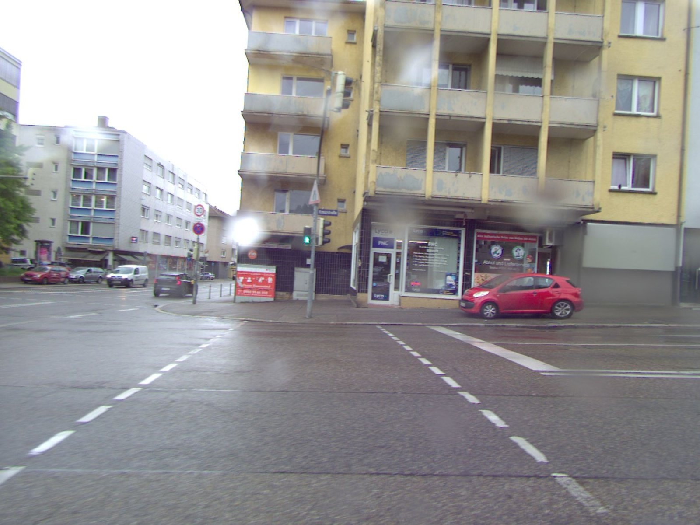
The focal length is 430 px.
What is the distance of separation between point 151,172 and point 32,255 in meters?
16.0

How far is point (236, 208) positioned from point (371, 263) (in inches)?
349

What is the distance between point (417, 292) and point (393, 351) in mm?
2462

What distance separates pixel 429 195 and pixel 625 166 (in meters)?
8.79

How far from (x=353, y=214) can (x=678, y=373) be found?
16.0 metres

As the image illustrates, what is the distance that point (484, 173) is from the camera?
52.7 feet

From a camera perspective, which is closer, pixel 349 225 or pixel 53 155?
pixel 349 225

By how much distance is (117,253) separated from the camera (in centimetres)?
4560

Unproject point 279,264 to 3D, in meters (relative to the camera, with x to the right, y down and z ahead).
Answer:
(-3.79, 0.12, 22.84)

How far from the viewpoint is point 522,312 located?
15.4m

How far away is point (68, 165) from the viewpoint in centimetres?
4343

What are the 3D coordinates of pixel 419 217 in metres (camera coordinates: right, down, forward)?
(2.75, -1.74, 17.31)

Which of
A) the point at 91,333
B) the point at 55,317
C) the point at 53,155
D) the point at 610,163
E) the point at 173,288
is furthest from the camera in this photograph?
the point at 53,155

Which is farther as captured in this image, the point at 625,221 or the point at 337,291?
the point at 337,291

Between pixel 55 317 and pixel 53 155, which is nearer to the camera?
pixel 55 317

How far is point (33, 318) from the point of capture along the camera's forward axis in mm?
12095

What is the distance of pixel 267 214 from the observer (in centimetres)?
2169

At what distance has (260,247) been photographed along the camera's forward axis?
22845mm

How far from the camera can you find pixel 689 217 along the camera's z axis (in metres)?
18.3

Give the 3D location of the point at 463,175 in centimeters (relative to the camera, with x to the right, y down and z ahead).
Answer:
(415, -307, 1606)

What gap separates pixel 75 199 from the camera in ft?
144

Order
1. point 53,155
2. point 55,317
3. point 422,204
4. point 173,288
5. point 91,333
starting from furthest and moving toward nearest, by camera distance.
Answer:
1. point 53,155
2. point 173,288
3. point 422,204
4. point 55,317
5. point 91,333

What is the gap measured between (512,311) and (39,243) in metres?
39.0
